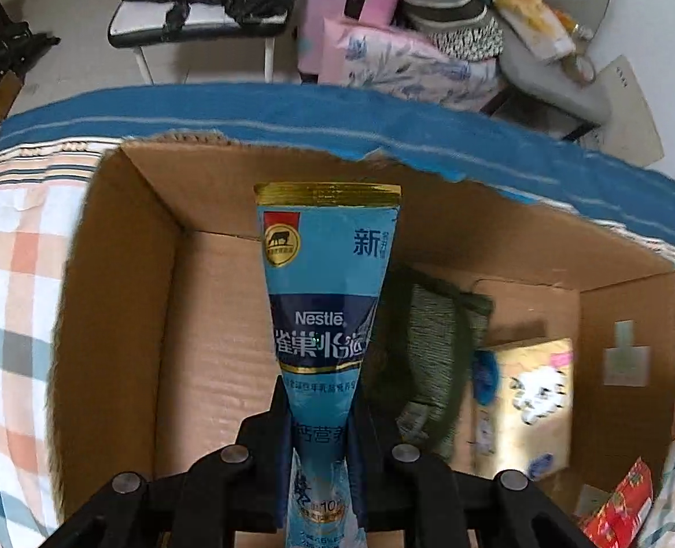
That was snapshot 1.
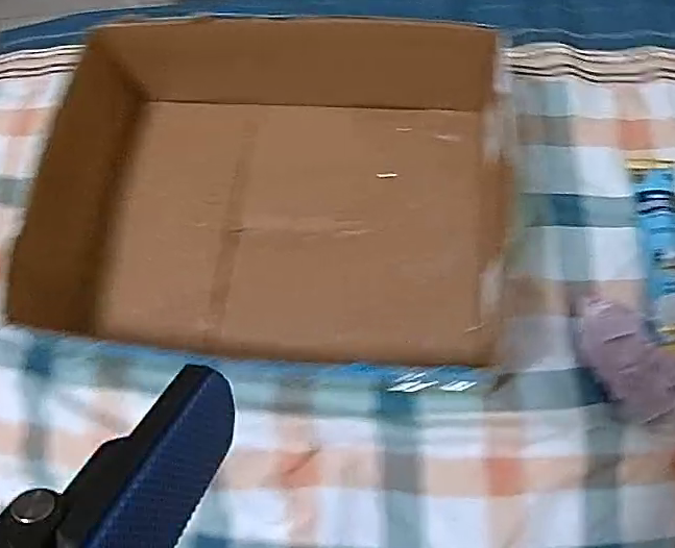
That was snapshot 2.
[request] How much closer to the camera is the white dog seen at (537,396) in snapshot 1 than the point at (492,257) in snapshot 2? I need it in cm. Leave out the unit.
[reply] 25.4
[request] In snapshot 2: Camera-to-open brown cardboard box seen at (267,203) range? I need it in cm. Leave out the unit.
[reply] 52.1
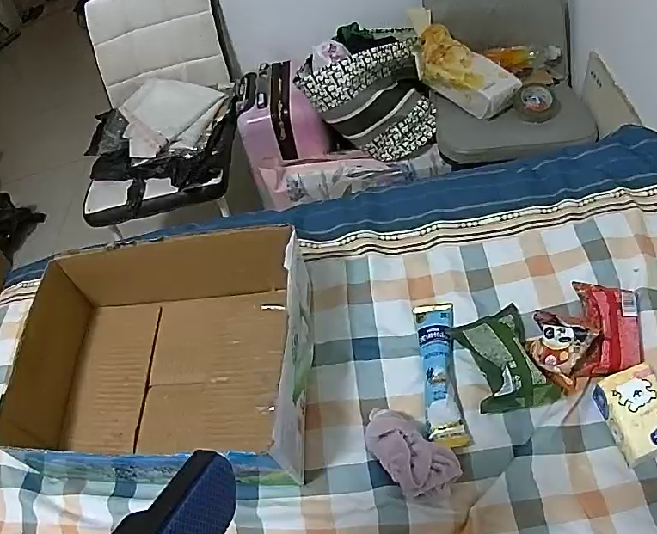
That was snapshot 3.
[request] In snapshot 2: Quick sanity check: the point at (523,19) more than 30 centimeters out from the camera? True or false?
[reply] True.
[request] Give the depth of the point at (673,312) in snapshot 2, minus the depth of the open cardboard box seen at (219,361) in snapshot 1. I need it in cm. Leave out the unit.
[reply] 23.8
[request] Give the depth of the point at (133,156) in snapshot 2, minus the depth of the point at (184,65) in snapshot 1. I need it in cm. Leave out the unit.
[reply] -43.4
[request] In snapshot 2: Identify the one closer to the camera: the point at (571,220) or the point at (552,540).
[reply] point at (552,540)
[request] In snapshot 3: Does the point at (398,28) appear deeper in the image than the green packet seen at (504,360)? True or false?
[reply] True.
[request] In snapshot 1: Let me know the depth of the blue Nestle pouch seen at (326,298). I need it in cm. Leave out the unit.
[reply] 8.3
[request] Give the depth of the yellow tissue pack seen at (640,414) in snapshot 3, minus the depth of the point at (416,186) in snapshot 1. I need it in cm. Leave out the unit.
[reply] 30.7
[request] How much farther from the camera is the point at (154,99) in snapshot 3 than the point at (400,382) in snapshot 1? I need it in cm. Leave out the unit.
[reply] 122.5
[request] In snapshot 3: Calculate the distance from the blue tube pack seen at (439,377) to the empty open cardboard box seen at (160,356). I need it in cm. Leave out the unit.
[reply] 34.0
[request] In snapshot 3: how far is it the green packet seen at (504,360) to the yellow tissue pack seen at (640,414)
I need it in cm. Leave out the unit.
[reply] 15.1
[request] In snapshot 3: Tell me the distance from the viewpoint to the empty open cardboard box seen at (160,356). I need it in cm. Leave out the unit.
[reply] 62.8
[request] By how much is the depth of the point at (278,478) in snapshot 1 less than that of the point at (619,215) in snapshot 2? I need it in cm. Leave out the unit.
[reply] 41.6
